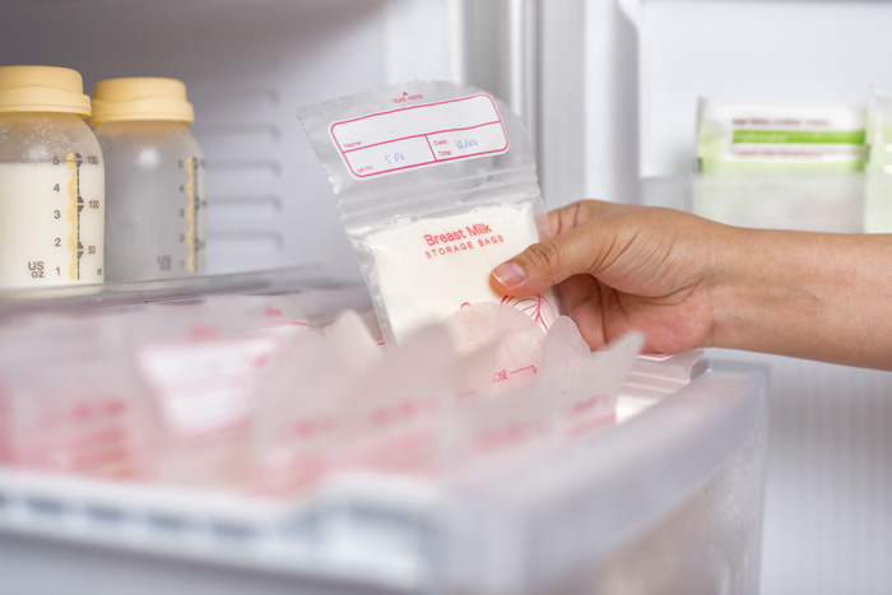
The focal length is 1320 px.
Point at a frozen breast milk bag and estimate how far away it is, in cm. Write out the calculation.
Position in the image: (431, 196)
Edge pixels: (377, 89), (543, 329)
Size in pixels = sqrt((543 - 377)^2 + (329 - 89)^2) = 292 px
True size: about 14.5 cm
Distance = focal length * true size / size in pixels = 1320 * 14.5 / 292 = 65.5 cm
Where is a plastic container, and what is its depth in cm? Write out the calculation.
Position in the image: (149, 180)
Edge pixels: (139, 78), (159, 277)
Size in pixels = sqrt((159 - 139)^2 + (277 - 78)^2) = 200 px
True size: about 10.5 cm
Distance = focal length * true size / size in pixels = 1320 * 10.5 / 200 = 69.3 cm
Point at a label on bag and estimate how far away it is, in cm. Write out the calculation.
Position in the image: (421, 135)
Edge pixels: (338, 148), (502, 124)
Size in pixels = sqrt((502 - 338)^2 + (148 - 124)^2) = 166 px
True size: about 8.3 cm
Distance = focal length * true size / size in pixels = 1320 * 8.3 / 166 = 66.0 cm
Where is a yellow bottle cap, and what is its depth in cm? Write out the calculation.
Position in the image: (140, 101)
Edge pixels: (93, 100), (191, 105)
Size in pixels = sqrt((191 - 93)^2 + (105 - 100)^2) = 98 px
True size: about 5.1 cm
Distance = focal length * true size / size in pixels = 1320 * 5.1 / 98 = 68.7 cm
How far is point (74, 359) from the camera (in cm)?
46.5
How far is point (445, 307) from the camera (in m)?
0.633
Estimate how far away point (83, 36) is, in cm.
82.3
